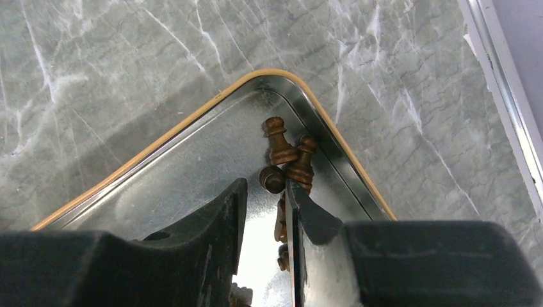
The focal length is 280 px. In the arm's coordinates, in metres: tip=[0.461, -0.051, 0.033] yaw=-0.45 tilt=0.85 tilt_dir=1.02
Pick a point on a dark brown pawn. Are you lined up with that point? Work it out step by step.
Dark brown pawn: pixel (283, 153)
Going straight down, the gripper lands at: (264, 183)
Error right in the picture ≈ 0.011 m
Error up in the picture ≈ 0.017 m
Picture right, in the arm's axes = (cos(yaw), sin(yaw)) = (cos(-0.45), sin(-0.45)) = (0.900, -0.435)
Picture up, in the arm's axes = (-sin(yaw), cos(yaw)) = (0.435, 0.900)
Move = error right · picture right + error up · picture up = 0.011 · (0.900, -0.435) + 0.017 · (0.435, 0.900) = (0.017, 0.011) m
Target = tip + move = (0.461, -0.051) + (0.017, 0.011) = (0.478, -0.040) m
Length of the move = √(0.017² + 0.011²) = 0.02025 m
Lined up (within 0.02 m)? 0.02025 ≥ 0.02, so no
